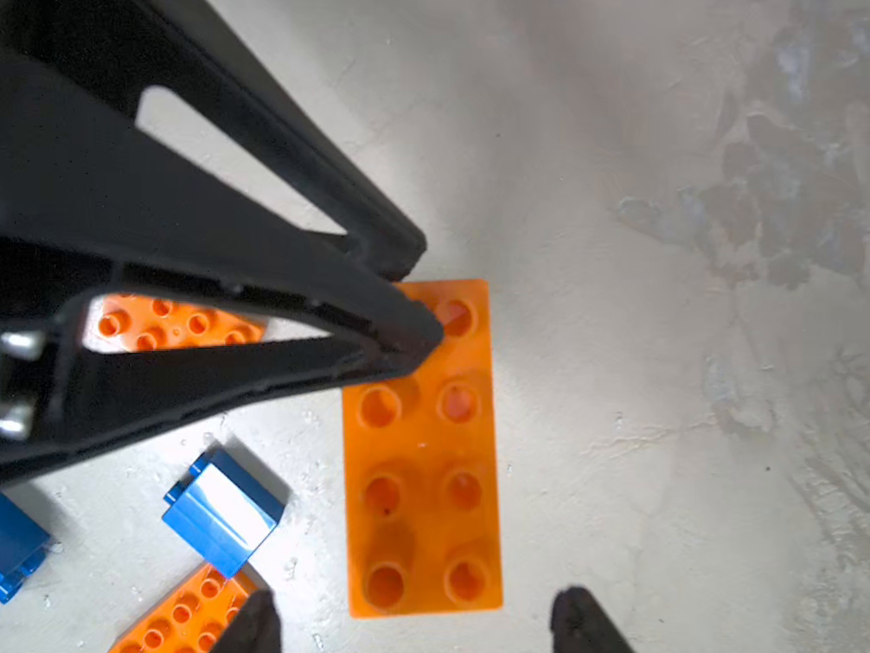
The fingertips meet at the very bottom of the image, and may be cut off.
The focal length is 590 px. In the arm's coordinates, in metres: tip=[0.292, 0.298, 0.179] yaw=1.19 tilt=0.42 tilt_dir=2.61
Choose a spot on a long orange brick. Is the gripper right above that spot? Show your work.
Long orange brick: pixel (424, 451)
Going straight down, the gripper lands at: (411, 535)
Offset right in the picture ≈ 0.003 m
Offset up in the picture ≈ 0.016 m
Picture right, in the arm's axes = (cos(yaw), sin(yaw)) = (cos(1.19), sin(1.19)) = (0.372, 0.928)
Picture up, in the arm's axes = (-sin(yaw), cos(yaw)) = (-0.928, 0.372)
Move = offset right × picture right + offset up × picture up = 0.003 × (0.372, 0.928) + 0.016 × (-0.928, 0.372) = (-0.014, 0.009) m
Target = tip + move = (0.292, 0.298) + (-0.014, 0.009) = (0.278, 0.307) m
Distance to move = √((-0.014)² + 0.009²) = 0.017 m
Lined up (within 0.02 m)? 0.017 < 0.02, so yes
